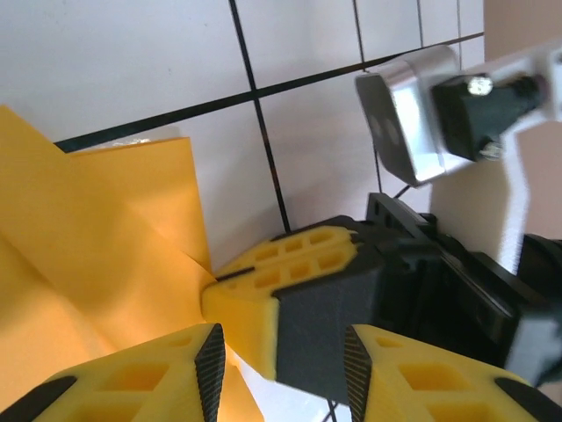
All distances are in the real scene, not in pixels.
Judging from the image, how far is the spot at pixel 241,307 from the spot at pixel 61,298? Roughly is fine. Roughly 6 cm in a straight line.
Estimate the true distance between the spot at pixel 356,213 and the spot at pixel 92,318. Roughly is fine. Around 16 cm, point to point.
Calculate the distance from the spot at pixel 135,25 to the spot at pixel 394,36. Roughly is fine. Roughly 20 cm.
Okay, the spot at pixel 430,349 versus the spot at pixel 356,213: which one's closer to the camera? The spot at pixel 430,349 is nearer.
